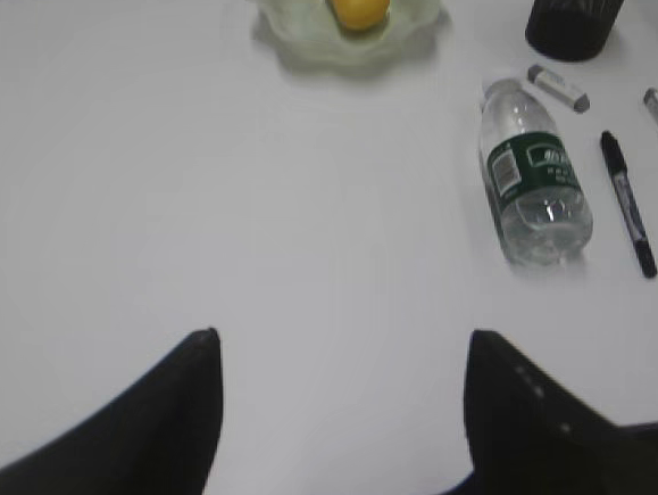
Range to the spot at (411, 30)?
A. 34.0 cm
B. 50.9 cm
B. 50.9 cm
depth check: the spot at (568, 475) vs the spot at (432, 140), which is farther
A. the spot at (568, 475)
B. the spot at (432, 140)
B. the spot at (432, 140)
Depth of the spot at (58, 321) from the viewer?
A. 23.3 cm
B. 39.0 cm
B. 39.0 cm
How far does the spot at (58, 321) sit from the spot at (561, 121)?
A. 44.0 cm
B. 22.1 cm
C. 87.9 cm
A. 44.0 cm
